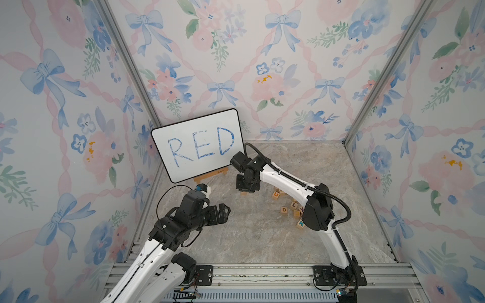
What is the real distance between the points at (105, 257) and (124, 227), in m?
0.141
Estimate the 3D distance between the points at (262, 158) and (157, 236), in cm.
39.6
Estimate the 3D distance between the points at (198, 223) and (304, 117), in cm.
86.8
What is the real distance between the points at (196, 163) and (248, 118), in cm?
42.2
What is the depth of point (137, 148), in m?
0.965
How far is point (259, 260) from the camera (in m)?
0.797
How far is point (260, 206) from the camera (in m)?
0.954
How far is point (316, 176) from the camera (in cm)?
107.6
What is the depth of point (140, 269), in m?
0.441
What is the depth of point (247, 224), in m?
0.895
